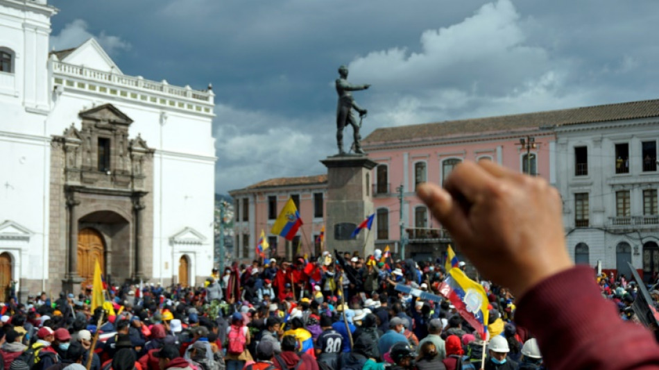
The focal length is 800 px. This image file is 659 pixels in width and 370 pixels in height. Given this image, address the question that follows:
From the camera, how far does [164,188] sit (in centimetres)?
3866

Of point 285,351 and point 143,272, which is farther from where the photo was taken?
point 143,272

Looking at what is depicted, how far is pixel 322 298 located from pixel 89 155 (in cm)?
2172

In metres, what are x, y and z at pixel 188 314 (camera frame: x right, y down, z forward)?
(-2.45, 2.24, 13.80)

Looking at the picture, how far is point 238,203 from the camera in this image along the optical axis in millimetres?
60719

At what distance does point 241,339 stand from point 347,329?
1.32 meters

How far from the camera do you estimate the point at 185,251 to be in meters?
39.1

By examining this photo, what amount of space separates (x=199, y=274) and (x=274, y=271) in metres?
20.7

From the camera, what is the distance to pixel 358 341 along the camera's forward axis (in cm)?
798

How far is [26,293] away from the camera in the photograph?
106ft

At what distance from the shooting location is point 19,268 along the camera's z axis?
107ft

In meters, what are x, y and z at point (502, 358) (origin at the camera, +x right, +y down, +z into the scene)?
(1.57, 1.58, 7.23)

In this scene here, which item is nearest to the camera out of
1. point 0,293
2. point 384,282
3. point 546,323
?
point 546,323

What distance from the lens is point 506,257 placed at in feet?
3.51

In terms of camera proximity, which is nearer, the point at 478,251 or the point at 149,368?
the point at 478,251

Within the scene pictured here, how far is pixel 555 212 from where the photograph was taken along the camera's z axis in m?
1.06

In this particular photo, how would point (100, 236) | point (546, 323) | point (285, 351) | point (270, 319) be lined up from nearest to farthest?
point (546, 323)
point (285, 351)
point (270, 319)
point (100, 236)

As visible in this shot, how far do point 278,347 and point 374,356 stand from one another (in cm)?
103

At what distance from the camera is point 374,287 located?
697 inches

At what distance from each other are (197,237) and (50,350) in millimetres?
31680

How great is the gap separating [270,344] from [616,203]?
39090mm

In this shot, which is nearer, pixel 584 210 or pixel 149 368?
pixel 149 368

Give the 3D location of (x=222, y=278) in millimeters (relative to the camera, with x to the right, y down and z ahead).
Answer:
(-3035, 2632, 22531)
